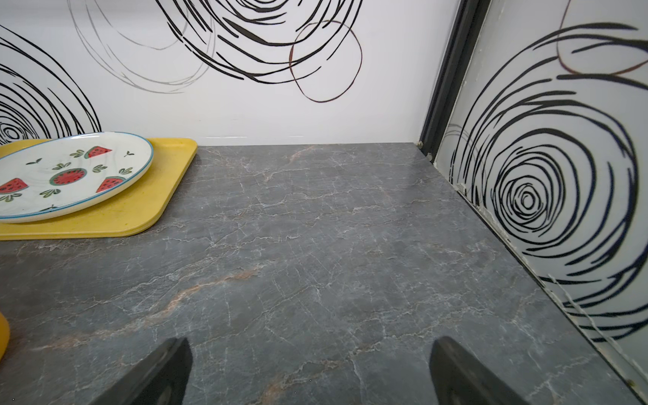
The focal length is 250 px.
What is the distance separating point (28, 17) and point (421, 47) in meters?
0.597

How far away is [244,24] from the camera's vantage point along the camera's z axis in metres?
0.388

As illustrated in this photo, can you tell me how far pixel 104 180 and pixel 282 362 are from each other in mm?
330

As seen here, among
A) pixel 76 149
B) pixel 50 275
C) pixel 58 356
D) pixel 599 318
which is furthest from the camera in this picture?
pixel 76 149

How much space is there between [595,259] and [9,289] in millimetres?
556

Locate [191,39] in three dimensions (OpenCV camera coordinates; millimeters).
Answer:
(-209, -237, 388)

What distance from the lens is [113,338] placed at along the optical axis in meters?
0.188

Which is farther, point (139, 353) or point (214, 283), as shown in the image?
point (214, 283)

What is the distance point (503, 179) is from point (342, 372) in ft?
1.097

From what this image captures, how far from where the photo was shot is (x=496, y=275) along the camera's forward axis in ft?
0.865

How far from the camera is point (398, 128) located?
1.654 feet

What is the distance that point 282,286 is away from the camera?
0.777 feet

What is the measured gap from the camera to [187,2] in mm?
365

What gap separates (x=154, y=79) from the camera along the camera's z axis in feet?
1.335

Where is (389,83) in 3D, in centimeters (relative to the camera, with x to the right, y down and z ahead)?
(11.5, -19.6, 46.1)

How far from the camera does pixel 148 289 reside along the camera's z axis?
0.223 m

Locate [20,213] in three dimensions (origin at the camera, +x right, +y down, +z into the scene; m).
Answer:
(-0.346, 0.012, 0.268)

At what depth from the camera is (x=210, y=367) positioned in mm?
180

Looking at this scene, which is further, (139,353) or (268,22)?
(268,22)

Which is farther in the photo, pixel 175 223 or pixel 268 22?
pixel 268 22

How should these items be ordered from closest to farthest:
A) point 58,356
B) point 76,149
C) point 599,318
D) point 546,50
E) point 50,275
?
point 58,356
point 50,275
point 599,318
point 546,50
point 76,149

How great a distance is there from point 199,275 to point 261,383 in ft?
0.369

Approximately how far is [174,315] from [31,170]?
1.110 ft
